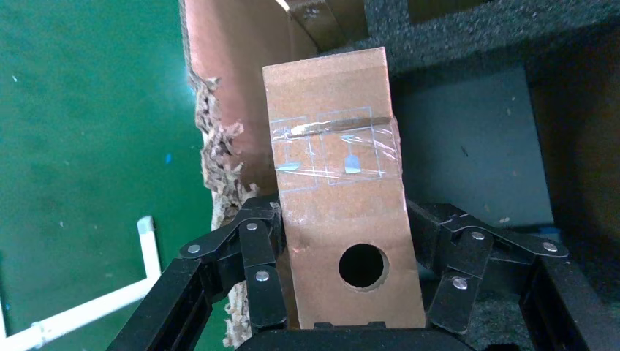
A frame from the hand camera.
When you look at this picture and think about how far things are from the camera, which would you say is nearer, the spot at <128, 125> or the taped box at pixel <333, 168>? The taped box at pixel <333, 168>.
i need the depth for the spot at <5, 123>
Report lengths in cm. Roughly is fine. Roughly 51 cm.
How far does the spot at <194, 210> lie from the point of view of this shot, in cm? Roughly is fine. Roughly 43 cm.
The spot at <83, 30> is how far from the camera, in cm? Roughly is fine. Roughly 45 cm.
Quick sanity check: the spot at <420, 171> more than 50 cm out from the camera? No.
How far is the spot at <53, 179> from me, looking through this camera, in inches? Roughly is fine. Roughly 20 in.
